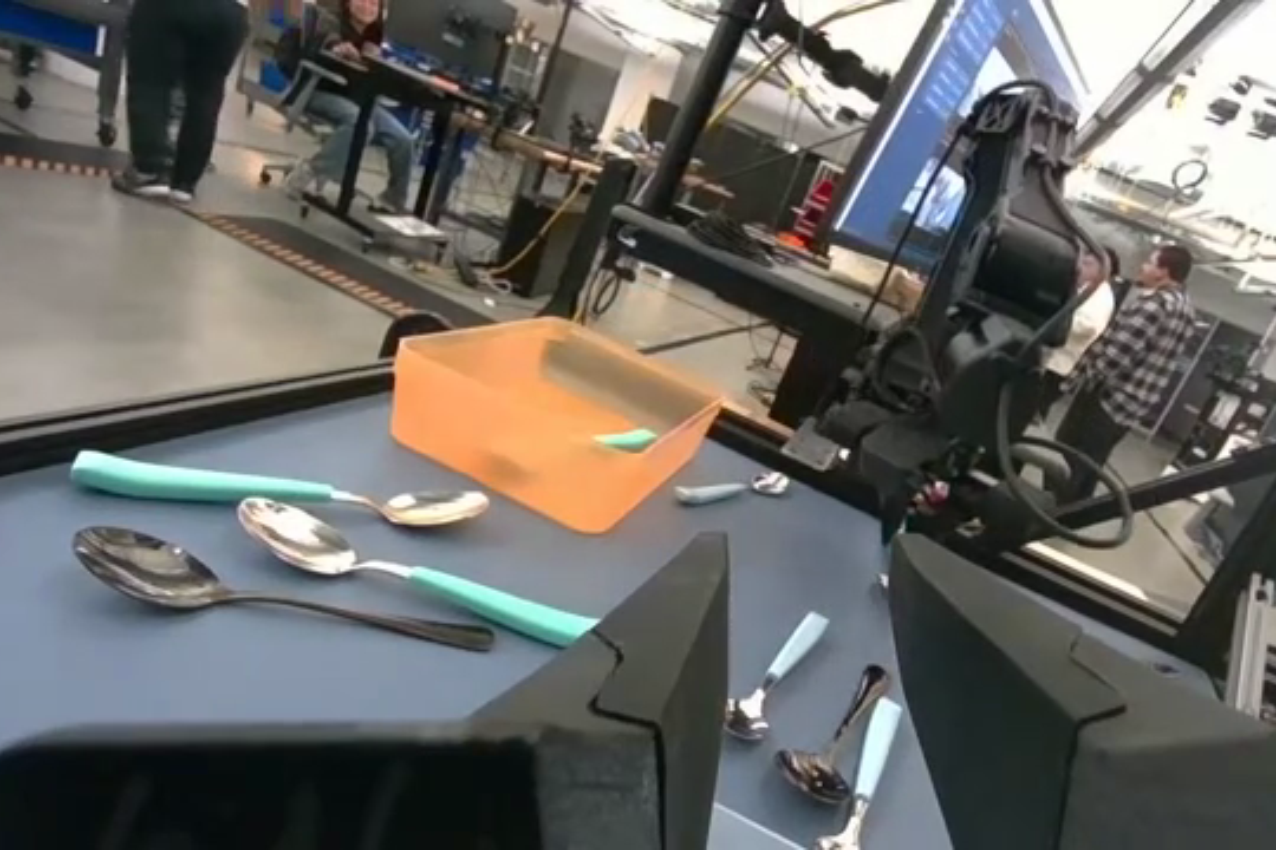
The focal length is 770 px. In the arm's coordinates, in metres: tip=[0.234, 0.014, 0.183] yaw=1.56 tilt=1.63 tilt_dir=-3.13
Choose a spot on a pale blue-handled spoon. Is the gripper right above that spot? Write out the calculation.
Pale blue-handled spoon: pixel (303, 541)
Where the gripper would land: below the picture
Error right in the picture ≈ -0.165 m
Error up in the picture ≈ 0.236 m
Picture right, in the arm's axes = (cos(yaw), sin(yaw)) = (cos(1.56), sin(1.56)) = (0.011, 1.000)
Picture up, in the arm's axes = (-sin(yaw), cos(yaw)) = (-1.000, 0.011)
Move = error right * picture right + error up * picture up = -0.165 * (0.011, 1.000) + 0.236 * (-1.000, 0.011) = (-0.238, -0.162) m
New position = tip + move = (0.234, 0.014) + (-0.238, -0.162) = (-0.004, -0.148) m
Length of the move = sqrt((-0.238)^2 + (-0.162)^2) = 0.288 m
Lined up (within 0.02 m)? 0.288 >= 0.02, so no
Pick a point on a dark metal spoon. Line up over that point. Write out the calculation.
Dark metal spoon: pixel (809, 768)
Where the gripper would land: below the picture
Error right in the picture ≈ 0.098 m
Error up in the picture ≈ 0.201 m
Picture right, in the arm's axes = (cos(yaw), sin(yaw)) = (cos(1.56), sin(1.56)) = (0.011, 1.000)
Picture up, in the arm's axes = (-sin(yaw), cos(yaw)) = (-1.000, 0.011)
Move = error right * picture right + error up * picture up = 0.098 * (0.011, 1.000) + 0.201 * (-1.000, 0.011) = (-0.200, 0.100) m
New position = tip + move = (0.234, 0.014) + (-0.200, 0.100) = (0.034, 0.114) m
Length of the move = sqrt((-0.200)^2 + 0.100^2) = 0.224 m
Lined up already (within 0.02 m)? 0.224 >= 0.02, so no
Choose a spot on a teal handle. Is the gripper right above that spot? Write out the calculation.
Teal handle: pixel (109, 473)
Where the gripper would land: below the picture
Error right in the picture ≈ -0.259 m
Error up in the picture ≈ 0.236 m
Picture right, in the arm's axes = (cos(yaw), sin(yaw)) = (cos(1.56), sin(1.56)) = (0.011, 1.000)
Picture up, in the arm's axes = (-sin(yaw), cos(yaw)) = (-1.000, 0.011)
Move = error right * picture right + error up * picture up = -0.259 * (0.011, 1.000) + 0.236 * (-1.000, 0.011) = (-0.239, -0.256) m
New position = tip + move = (0.234, 0.014) + (-0.239, -0.256) = (-0.005, -0.242) m
Length of the move = sqrt((-0.239)^2 + (-0.256)^2) = 0.350 m
Lined up (within 0.02 m)? 0.350 >= 0.02, so no
